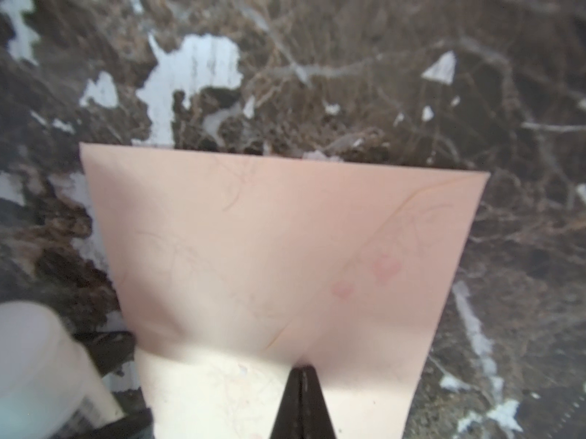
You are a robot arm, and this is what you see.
Compute the norm of the vector from pixel [456, 95] to the envelope near [274, 235]. Answer: 5.8 centimetres
Compute the norm of the vector from pixel [385, 416] to pixel [154, 56]. Answer: 14.0 centimetres
Compute the norm of the vector from pixel [294, 347] to pixel [199, 64]. Answer: 8.8 centimetres
Compute the norm of the vector from pixel [26, 49] to pixel [45, 221]. Answer: 4.7 centimetres
